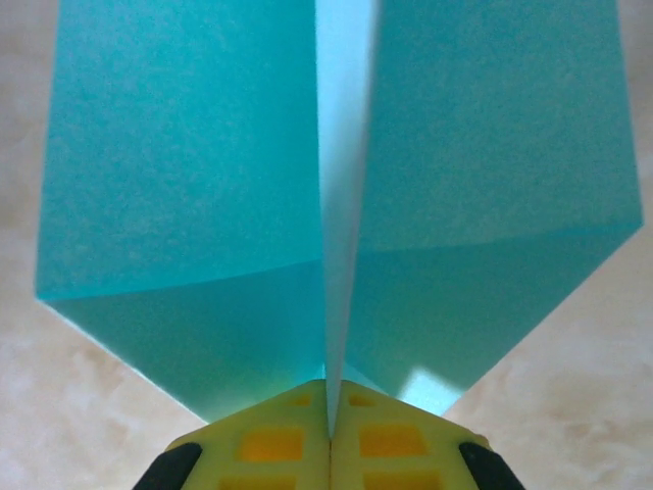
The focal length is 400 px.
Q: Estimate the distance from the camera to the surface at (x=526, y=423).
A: 15.7 centimetres, roughly.
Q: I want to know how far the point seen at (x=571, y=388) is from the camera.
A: Looks like 15.1 centimetres.
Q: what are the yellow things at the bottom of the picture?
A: the gripper's fingers
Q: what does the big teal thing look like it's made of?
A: it looks like it's made of folded paper.
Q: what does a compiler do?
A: it translates source code into a form a computer can run, like machine code.
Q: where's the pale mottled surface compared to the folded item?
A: the pale mottled surface is under the folded item.
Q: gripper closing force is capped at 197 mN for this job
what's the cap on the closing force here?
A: the closing force is capped at 197 mN.
